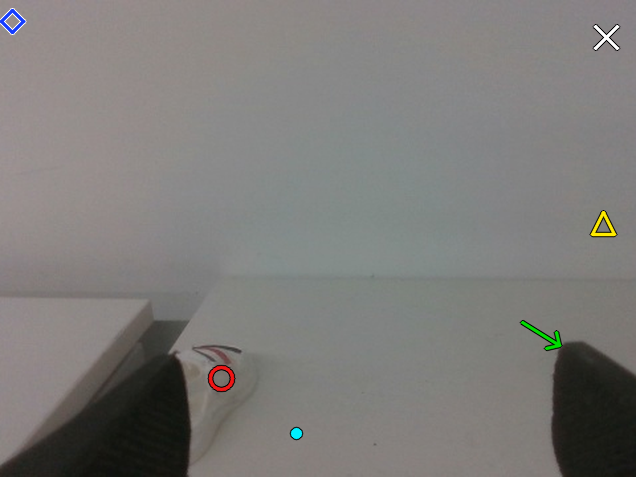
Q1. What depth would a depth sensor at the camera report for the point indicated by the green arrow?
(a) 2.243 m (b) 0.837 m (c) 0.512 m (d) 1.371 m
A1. c

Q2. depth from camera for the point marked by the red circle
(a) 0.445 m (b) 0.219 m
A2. a

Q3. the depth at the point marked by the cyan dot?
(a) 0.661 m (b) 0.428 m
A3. b

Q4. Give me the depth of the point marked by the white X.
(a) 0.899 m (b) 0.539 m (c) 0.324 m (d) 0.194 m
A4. b

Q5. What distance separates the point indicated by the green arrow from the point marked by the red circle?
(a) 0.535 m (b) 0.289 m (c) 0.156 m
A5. b

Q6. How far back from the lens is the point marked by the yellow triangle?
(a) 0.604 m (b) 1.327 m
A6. a

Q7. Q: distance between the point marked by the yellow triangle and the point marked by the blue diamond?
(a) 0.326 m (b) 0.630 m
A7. b

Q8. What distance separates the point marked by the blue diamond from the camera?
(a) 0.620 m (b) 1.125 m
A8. a

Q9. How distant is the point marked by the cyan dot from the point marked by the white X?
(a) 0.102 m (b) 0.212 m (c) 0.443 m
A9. c

